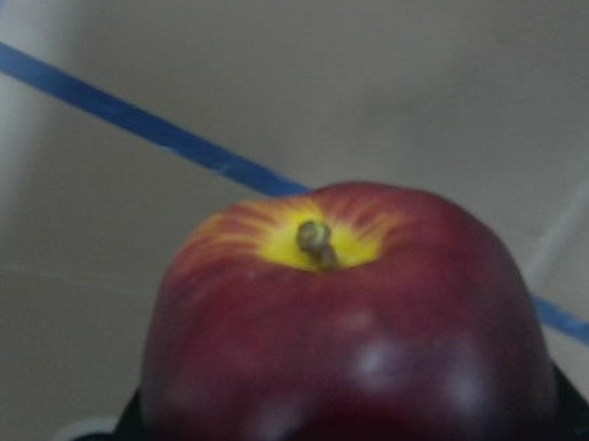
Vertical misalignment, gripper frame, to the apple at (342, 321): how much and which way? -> 0.020 meters up.
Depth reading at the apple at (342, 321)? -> Roughly 0.135 meters.
